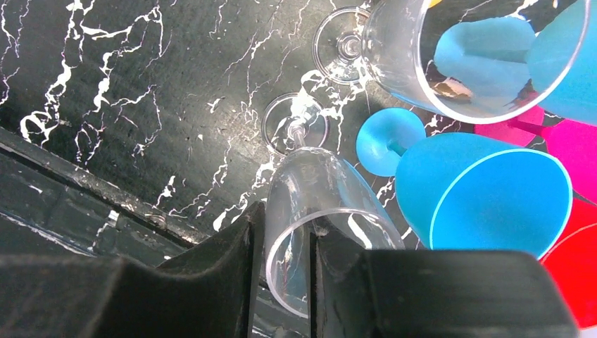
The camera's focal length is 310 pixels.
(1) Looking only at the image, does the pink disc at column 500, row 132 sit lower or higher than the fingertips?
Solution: higher
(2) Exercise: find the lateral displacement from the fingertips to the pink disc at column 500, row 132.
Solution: 22.6cm right
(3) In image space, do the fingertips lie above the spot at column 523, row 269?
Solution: yes
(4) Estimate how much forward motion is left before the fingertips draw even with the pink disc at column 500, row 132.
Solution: 15.5cm
